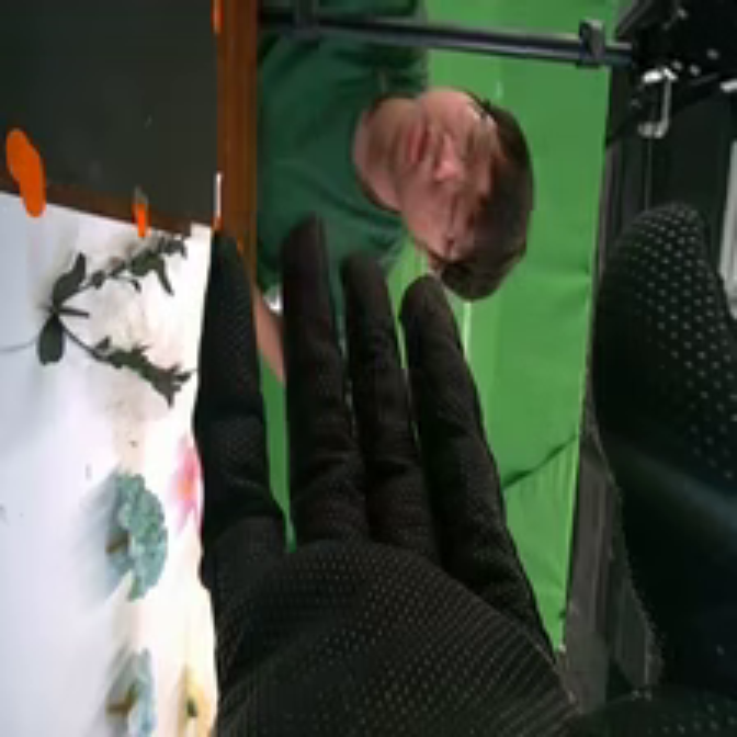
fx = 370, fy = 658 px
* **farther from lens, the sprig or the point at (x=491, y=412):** the point at (x=491, y=412)
